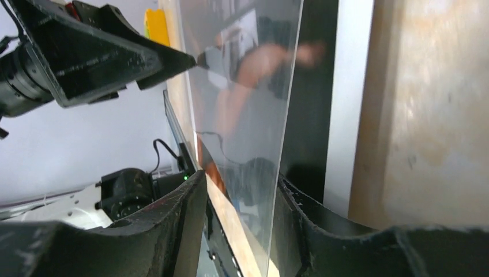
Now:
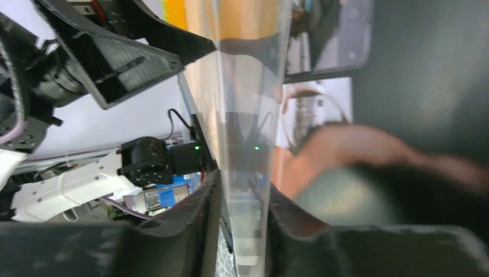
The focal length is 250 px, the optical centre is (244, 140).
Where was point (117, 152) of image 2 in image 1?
[96, 185]
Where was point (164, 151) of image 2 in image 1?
[150, 184]
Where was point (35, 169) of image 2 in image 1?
[8, 215]
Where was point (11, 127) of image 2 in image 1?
out of view
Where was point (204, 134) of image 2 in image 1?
[193, 162]
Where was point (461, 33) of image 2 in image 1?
out of view
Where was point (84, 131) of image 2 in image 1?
[65, 170]
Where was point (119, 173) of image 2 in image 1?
[96, 208]
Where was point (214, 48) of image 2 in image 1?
[195, 63]
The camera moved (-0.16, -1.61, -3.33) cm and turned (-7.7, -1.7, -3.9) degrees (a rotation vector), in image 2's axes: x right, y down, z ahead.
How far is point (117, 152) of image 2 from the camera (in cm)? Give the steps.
Same point in image 1: (96, 185)
Lens distortion: small
Without the rotation = (96, 185) rotated by (7.7, 1.7, 3.9) degrees = (106, 141)
Shift in x = 106 - 117 = -11 px
Pixels from centre = 106 - 244 = -138 px
Depth = (focal length * move right - pixels from centre * move ahead) / shift = (250 * (-0.16) - (-138) * (-3.33)) / (-11) = (-40 - 459.54) / (-11) = -499.54 / (-11) = 45.4 cm
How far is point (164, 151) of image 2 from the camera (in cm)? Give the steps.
Same point in image 1: (150, 184)
Lens distortion: small
Without the rotation = (150, 184) rotated by (7.7, 1.7, 3.9) degrees = (158, 144)
Shift in y = 144 - 151 = -7 px, too small to triangulate
Depth ≈ 47.3 cm
